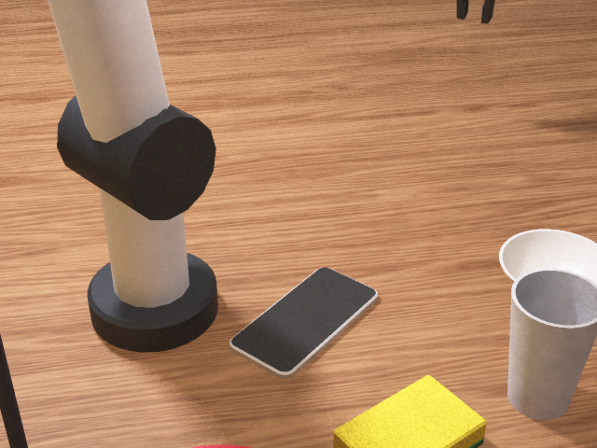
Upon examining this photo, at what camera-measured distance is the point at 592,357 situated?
83.3 centimetres

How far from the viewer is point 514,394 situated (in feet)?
2.537

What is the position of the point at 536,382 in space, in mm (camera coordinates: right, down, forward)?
(191, 126, 744)

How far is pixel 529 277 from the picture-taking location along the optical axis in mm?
754

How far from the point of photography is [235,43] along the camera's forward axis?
138.9 cm

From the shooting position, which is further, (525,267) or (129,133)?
(525,267)

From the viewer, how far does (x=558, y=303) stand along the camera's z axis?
0.769m

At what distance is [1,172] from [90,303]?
32.1cm

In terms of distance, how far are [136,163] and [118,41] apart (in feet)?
0.314

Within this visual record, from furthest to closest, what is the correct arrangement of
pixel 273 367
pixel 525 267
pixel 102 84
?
pixel 525 267
pixel 273 367
pixel 102 84

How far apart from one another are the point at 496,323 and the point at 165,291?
309 mm

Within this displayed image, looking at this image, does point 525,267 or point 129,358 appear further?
point 525,267

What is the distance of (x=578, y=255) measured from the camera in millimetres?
928

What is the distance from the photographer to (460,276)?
3.046ft

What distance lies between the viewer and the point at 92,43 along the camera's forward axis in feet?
2.220

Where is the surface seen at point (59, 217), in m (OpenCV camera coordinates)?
(-0.261, -0.008, 1.015)

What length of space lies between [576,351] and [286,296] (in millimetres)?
286
